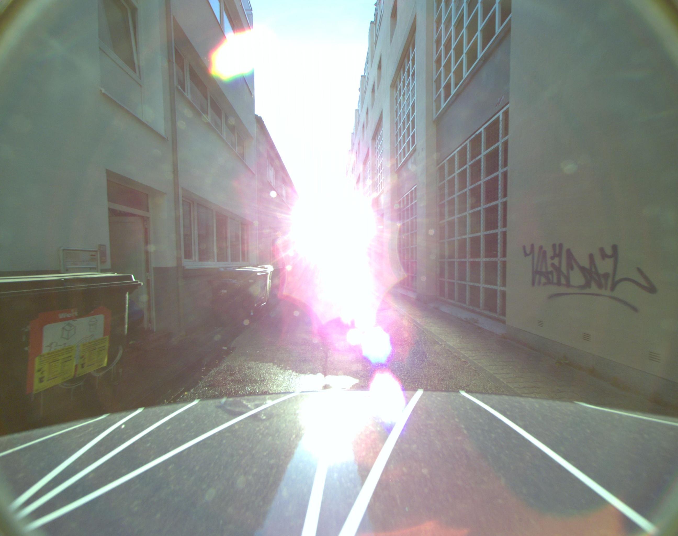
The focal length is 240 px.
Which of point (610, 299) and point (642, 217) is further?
point (610, 299)

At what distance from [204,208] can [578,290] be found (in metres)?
7.30

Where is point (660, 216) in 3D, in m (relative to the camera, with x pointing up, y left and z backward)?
(0.51, -3.04, -2.26)

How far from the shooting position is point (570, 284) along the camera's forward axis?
3122 mm

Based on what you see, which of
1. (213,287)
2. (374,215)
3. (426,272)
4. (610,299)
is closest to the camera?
(610,299)

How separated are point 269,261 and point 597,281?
421 inches

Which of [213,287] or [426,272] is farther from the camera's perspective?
[426,272]

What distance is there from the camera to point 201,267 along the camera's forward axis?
597cm

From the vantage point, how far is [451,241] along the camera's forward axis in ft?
25.3

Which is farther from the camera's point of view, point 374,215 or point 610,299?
point 374,215

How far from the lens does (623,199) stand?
2.50m

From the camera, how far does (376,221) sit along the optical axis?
1725 centimetres

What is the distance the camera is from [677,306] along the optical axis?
216cm

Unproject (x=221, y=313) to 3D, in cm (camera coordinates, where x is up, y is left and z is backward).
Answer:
(-93, 261, -522)

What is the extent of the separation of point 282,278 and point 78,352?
12.1 m

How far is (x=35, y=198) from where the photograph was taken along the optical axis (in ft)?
8.08

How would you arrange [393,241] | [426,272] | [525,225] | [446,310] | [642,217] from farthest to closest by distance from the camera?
[393,241] > [426,272] > [446,310] > [525,225] > [642,217]

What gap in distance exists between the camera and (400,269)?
12.0 metres

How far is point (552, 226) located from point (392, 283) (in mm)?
9014

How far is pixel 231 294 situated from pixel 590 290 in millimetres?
5866

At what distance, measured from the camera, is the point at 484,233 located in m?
5.36

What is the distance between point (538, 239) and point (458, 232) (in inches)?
173

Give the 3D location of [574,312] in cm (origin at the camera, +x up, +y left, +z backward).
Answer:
(-54, -301, -307)
